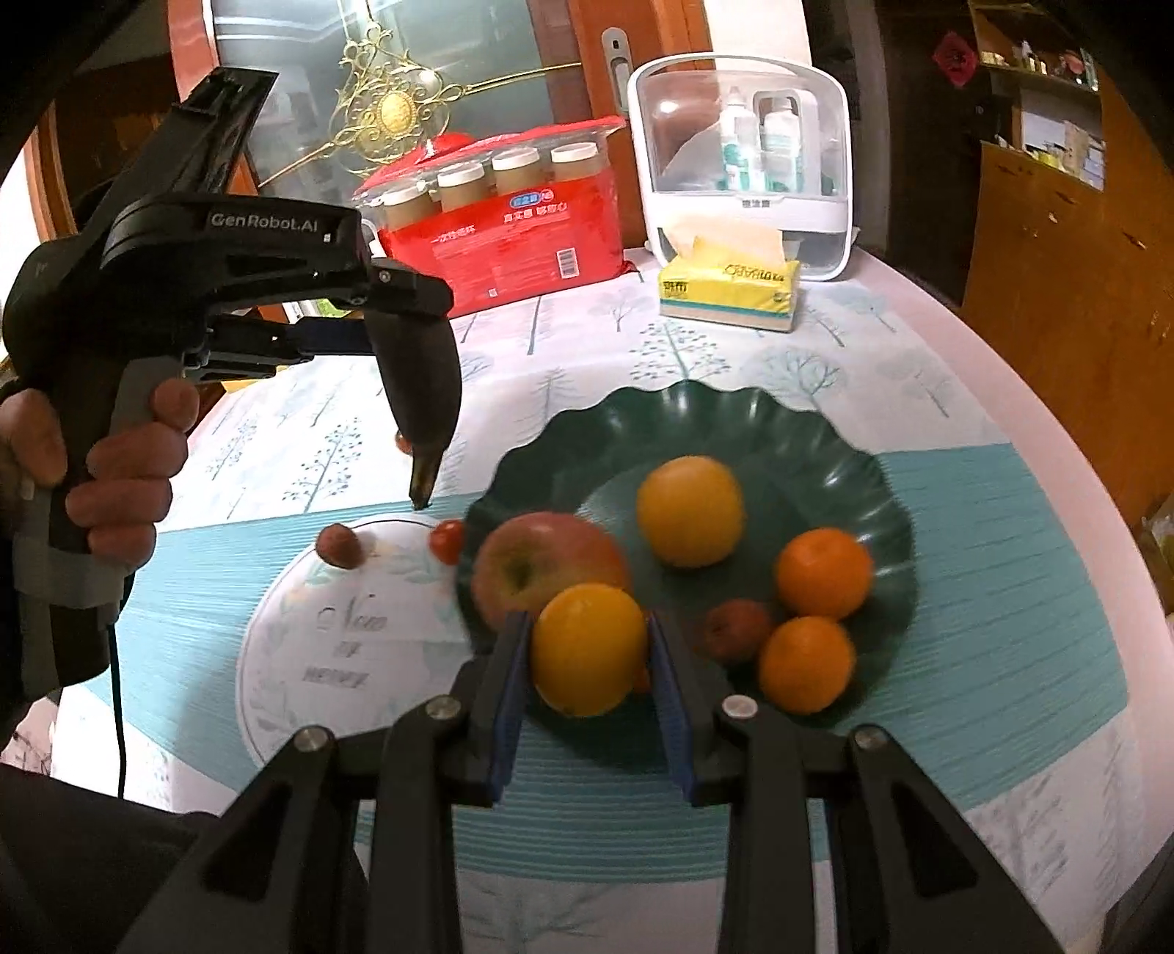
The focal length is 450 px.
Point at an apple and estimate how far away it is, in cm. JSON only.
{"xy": [543, 566], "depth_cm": 17.6}
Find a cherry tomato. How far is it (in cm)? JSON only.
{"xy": [445, 541], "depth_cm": 24.9}
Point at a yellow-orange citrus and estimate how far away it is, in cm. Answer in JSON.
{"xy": [689, 511], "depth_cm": 19.7}
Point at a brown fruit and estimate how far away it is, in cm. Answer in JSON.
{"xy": [339, 545], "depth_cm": 26.0}
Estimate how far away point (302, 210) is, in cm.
8.5
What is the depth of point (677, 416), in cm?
29.2
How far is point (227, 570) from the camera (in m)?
0.296
